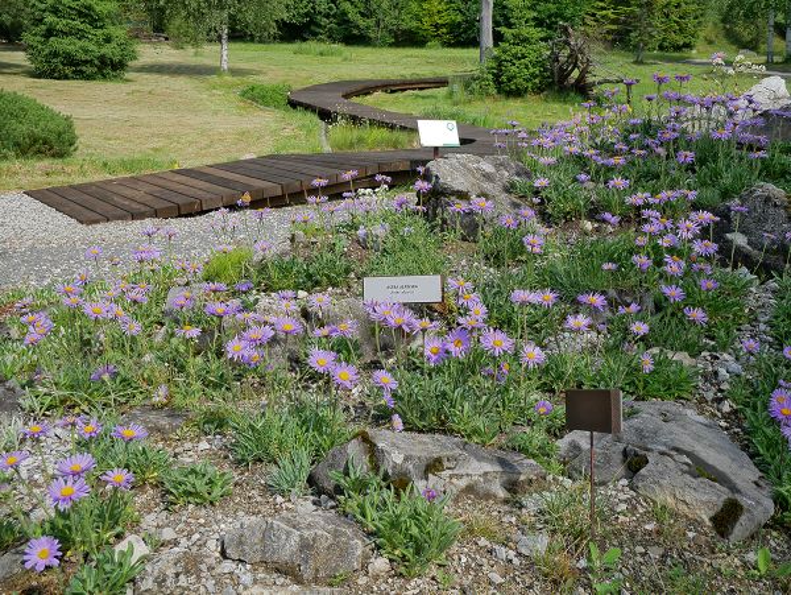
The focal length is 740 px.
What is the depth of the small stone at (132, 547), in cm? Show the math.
Endpoints: (115, 555), (141, 537)
Real size ≈ 10.3 cm
Size in the image = √((141 − 115)² + (555 − 537)²) = 32 px
Distance = focal length × real size / size in the image = 740 × 10.3 / 32 = 238.2 cm
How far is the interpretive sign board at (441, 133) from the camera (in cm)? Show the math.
Endpoints: (418, 133), (458, 133)
Real size ≈ 32.1 cm
Size in the image = 458 − 418 = 40 px
Distance = focal length × real size / size in the image = 740 × 32.1 / 40 = 593.9 cm
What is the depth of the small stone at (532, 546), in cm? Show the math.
Endpoints: (516, 545), (548, 545)
Real size ≈ 10.9 cm
Size in the image = 548 − 516 = 32 px
Distance = focal length × real size / size in the image = 740 × 10.9 / 32 = 252.1 cm
